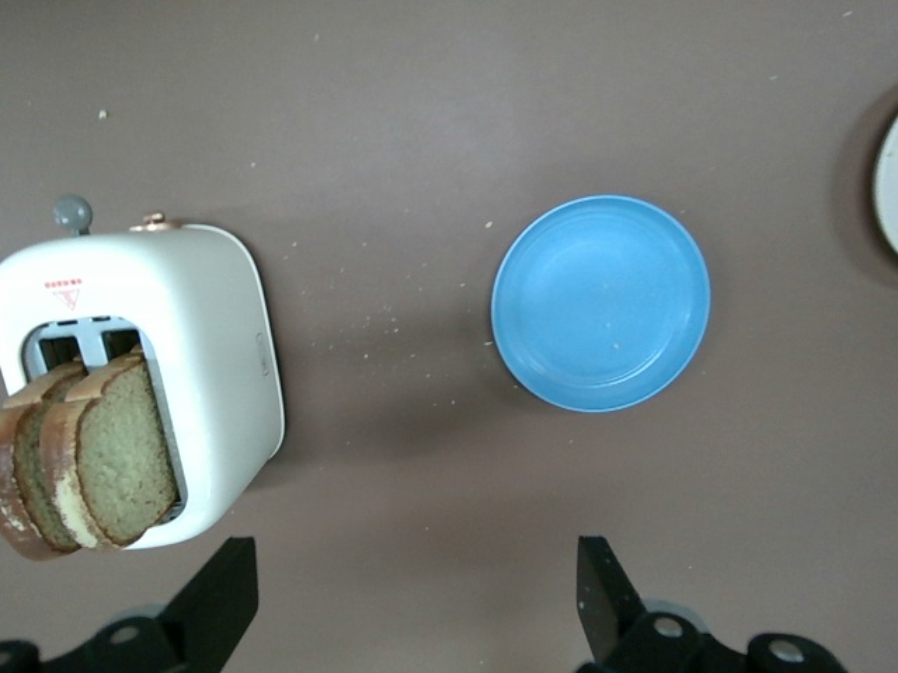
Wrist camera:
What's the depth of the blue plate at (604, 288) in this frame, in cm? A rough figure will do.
~51 centimetres.

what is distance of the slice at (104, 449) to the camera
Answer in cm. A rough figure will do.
~32 centimetres.

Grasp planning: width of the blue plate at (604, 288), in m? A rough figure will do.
~0.20 metres.

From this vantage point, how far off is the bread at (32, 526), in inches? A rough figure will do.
~12 inches.

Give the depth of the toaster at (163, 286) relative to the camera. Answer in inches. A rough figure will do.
~14 inches.

